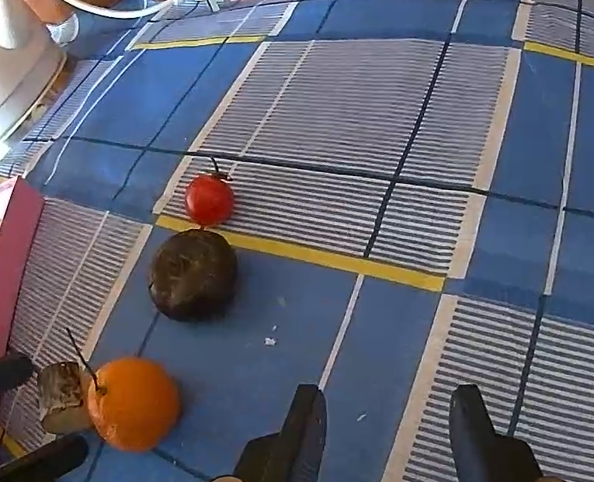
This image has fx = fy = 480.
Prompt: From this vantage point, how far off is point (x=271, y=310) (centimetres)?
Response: 21.0 centimetres

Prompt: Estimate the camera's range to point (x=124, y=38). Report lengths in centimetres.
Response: 43.2 centimetres

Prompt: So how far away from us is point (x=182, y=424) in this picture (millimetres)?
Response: 196 millimetres

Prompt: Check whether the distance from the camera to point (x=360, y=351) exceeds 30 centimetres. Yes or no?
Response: No

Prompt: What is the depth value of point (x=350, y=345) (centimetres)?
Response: 18.8 centimetres

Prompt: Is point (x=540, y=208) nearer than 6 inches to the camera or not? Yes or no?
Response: No

